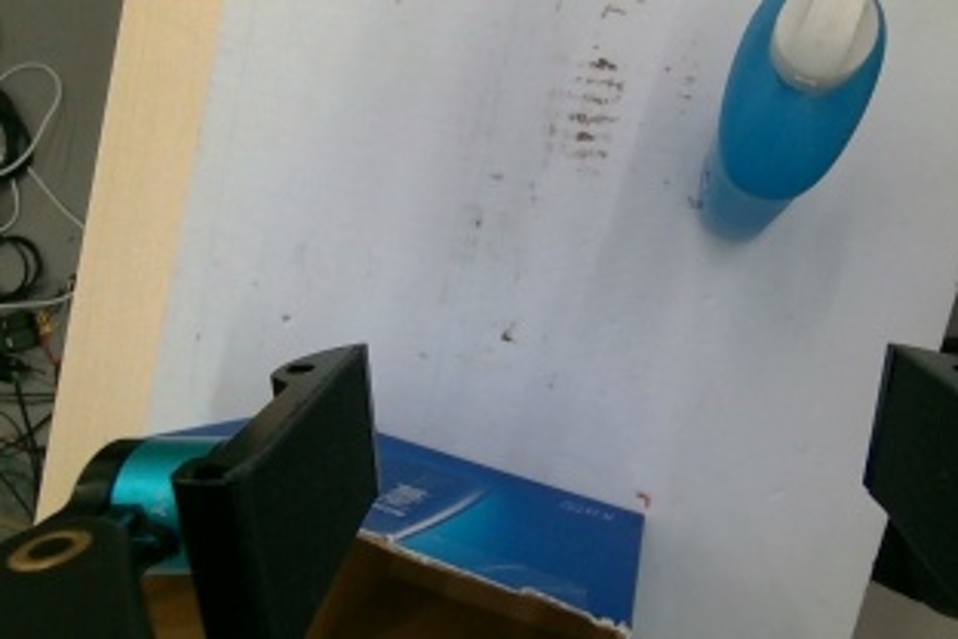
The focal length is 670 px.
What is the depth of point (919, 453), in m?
0.09
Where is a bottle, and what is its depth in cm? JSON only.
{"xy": [812, 53], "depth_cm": 21.8}
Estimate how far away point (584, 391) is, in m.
0.43
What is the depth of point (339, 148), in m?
0.44
